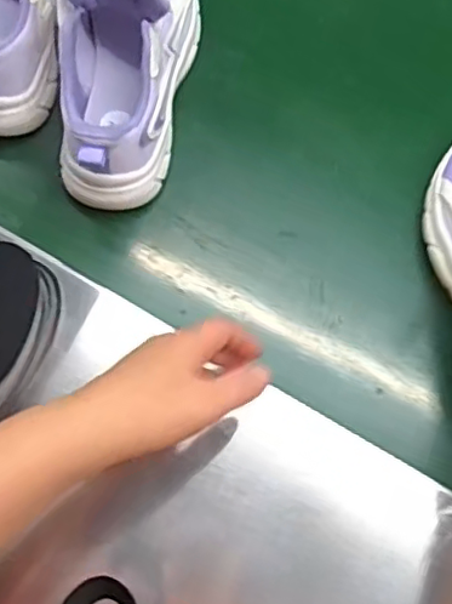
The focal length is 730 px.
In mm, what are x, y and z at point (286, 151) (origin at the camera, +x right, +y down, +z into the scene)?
(47, -118, 561)

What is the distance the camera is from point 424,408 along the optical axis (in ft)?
1.72

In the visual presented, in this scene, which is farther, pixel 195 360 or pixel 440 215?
pixel 440 215

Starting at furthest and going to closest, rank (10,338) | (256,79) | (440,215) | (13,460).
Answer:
(256,79)
(440,215)
(10,338)
(13,460)

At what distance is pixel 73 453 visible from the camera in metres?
0.34

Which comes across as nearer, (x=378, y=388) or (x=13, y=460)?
(x=13, y=460)

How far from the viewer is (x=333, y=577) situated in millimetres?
677

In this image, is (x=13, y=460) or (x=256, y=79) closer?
(x=13, y=460)

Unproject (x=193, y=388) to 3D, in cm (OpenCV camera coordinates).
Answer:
(-1.7, 4.5, 37.8)

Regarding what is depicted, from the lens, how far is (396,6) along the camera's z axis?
590mm

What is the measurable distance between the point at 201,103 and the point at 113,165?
0.380ft

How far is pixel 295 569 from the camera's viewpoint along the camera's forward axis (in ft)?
2.23

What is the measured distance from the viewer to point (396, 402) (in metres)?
0.53

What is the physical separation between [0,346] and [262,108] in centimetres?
27.5

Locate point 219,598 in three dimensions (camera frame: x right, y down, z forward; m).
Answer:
(-0.006, 0.273, 0.683)

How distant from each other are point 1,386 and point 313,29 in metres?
0.37

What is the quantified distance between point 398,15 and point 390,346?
0.897 feet

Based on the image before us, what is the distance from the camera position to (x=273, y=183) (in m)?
0.56

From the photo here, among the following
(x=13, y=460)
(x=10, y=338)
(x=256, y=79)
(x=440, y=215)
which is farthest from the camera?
(x=256, y=79)

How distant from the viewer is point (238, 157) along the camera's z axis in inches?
21.97

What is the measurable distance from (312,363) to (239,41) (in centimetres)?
26.4

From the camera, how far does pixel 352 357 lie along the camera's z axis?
0.53 meters

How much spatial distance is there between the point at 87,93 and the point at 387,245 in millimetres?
250
